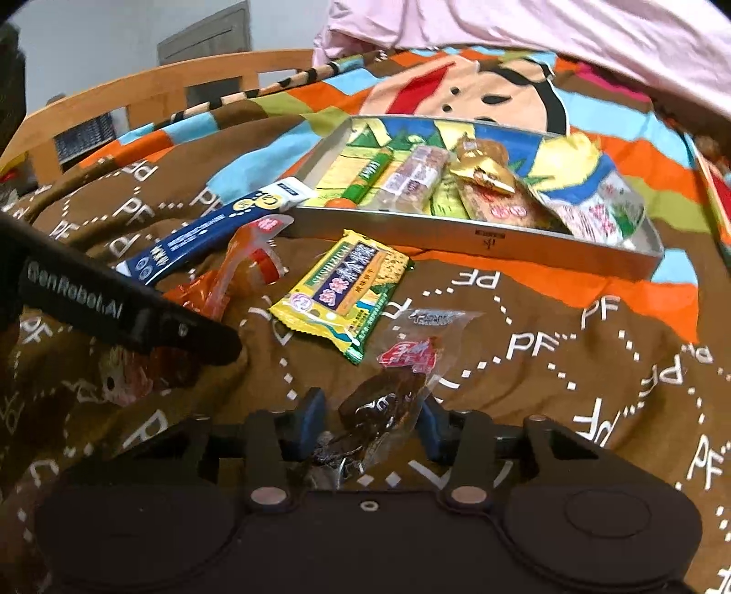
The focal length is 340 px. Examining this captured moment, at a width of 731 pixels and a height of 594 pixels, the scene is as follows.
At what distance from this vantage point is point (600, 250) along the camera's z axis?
22.2 cm

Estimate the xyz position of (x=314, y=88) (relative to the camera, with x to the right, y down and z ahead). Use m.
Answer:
(-0.088, -0.366, 0.458)

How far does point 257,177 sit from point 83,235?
0.18 m

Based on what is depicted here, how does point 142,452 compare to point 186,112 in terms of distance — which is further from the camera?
point 186,112

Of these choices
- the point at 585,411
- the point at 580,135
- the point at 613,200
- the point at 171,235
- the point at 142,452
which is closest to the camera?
the point at 142,452

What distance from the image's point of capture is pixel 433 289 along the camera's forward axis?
226 mm

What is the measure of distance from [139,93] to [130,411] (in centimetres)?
55.6

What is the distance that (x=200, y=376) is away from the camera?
143 millimetres

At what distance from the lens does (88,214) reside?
0.695ft

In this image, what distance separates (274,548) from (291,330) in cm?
14.7

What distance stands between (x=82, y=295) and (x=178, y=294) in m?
0.08

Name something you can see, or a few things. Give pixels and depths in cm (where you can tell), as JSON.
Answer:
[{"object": "snack tin", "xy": [475, 236], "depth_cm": 24.6}, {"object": "clear dark-snack packet", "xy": [389, 398]}]

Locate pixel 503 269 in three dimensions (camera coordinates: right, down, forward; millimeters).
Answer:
(102, -36, 247)

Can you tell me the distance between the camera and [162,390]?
132mm

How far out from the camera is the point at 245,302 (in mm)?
180

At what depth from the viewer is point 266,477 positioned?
0.201 feet

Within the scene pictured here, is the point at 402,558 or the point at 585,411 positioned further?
the point at 585,411

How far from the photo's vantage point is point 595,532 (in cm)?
3.9
